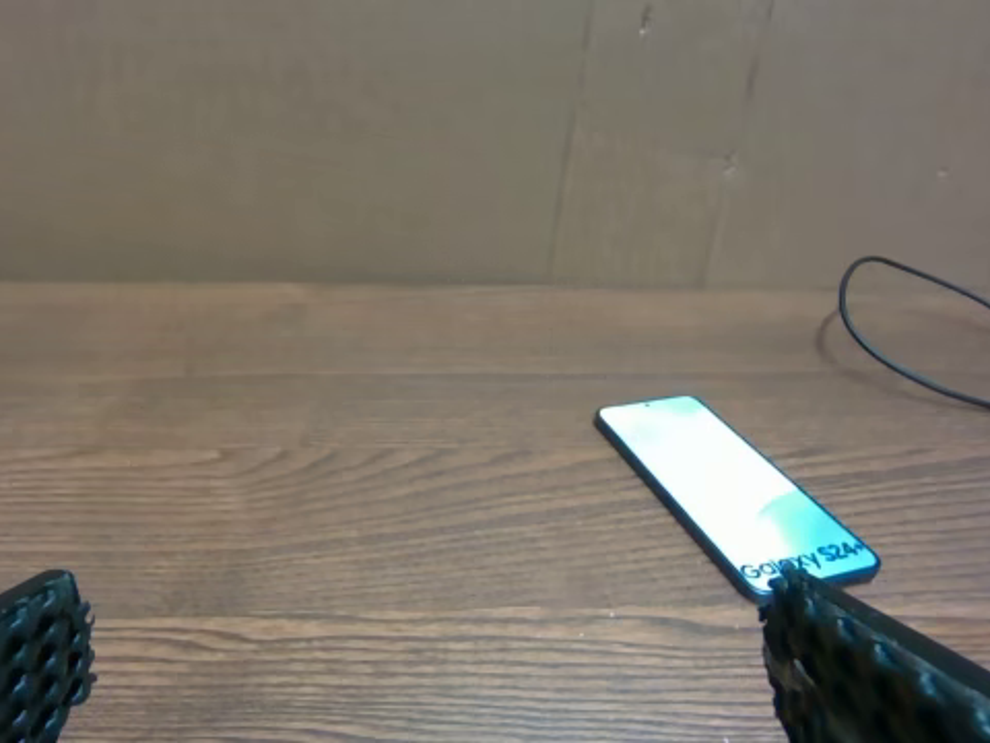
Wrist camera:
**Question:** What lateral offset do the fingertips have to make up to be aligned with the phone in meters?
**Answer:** right 0.178 metres

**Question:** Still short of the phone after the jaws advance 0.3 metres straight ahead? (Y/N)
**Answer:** N

